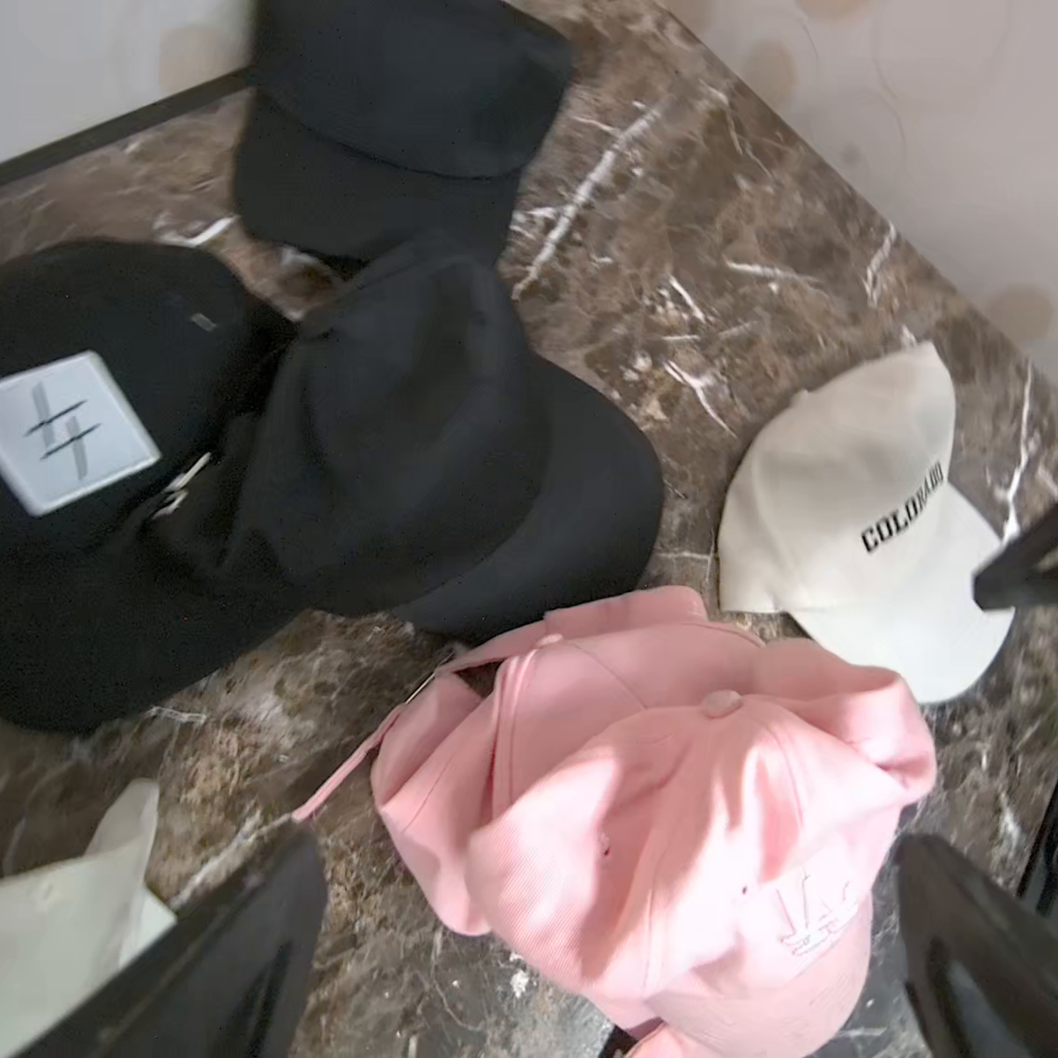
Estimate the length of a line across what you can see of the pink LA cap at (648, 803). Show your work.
Real size ≈ 15.9 cm
Endpoints: (535, 968), (760, 641)
Apparent size = √((760 - 535)² + (968 - 641)²) = 397 px
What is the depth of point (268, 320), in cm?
32.1
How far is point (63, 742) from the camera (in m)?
0.26
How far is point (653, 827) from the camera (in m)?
0.20
